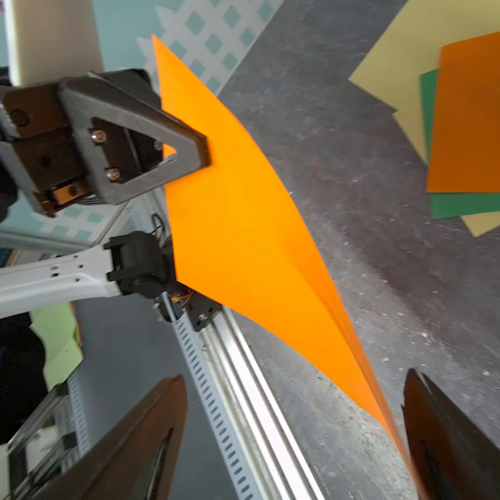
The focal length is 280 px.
Input: How far to the left or right of where the gripper is pointing is the gripped orange sheet near (249, 259)?
Output: left 2.5 centimetres
Input: how far ahead of the gripper tips is the gripped orange sheet near (249, 259) along its axis
Output: 8.6 centimetres
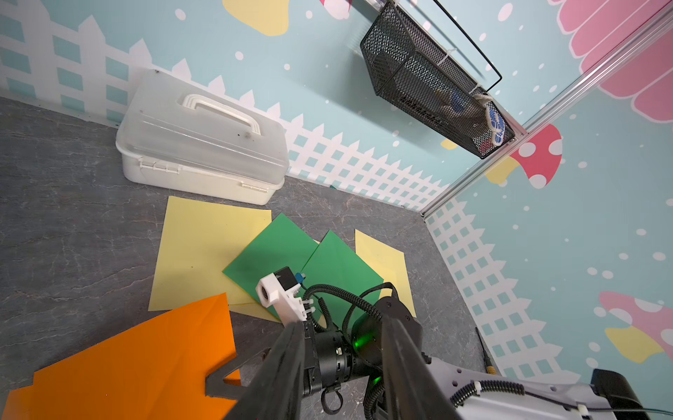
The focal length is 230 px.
Input: How far to the left or right of where the gripper is pointing is the orange sheet near (145, 353)?
Output: left 18.1 centimetres
Input: how far ahead of the gripper tips is the orange sheet near (145, 353) along its axis
Output: 7.4 centimetres
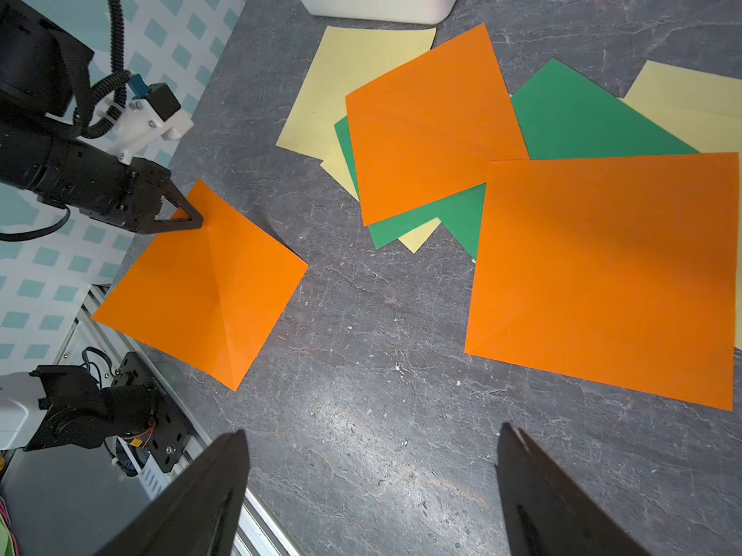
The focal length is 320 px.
Input: How far to the left or right of where the gripper is pointing is the top orange sheet near (431, 118)?
Output: right 7.7 centimetres
Input: how far ahead of the gripper tips is the top orange sheet near (431, 118) along its axis
Output: 36.7 centimetres
